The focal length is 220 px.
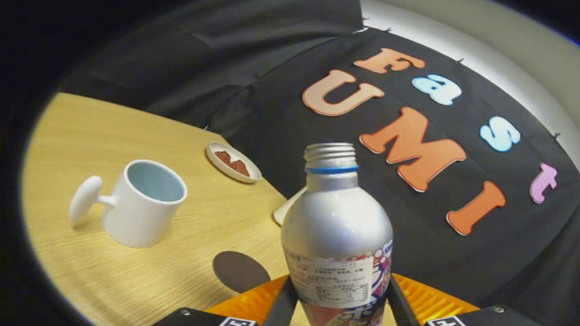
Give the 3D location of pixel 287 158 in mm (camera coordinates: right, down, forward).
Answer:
(-13, -22, 950)

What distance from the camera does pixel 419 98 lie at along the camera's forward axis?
2.708 ft

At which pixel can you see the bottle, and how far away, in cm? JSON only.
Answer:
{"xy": [337, 245], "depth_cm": 9.1}

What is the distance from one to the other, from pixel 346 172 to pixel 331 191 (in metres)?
0.013

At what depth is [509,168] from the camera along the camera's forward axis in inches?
23.75

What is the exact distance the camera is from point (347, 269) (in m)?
0.090

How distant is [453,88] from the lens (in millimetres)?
772

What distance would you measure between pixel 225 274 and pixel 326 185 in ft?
0.711

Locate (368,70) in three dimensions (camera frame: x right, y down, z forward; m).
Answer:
(0.335, -0.522, 0.921)

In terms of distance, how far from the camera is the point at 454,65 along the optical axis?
78.9 centimetres

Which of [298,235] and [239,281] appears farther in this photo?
[239,281]

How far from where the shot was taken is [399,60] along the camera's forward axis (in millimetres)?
883

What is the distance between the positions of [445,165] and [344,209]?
866mm

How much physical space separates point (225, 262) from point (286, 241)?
0.660 feet

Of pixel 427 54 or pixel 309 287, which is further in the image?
pixel 427 54

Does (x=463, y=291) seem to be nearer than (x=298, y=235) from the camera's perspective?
No

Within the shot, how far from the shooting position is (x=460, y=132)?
732mm

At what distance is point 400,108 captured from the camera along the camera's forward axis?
84.3cm
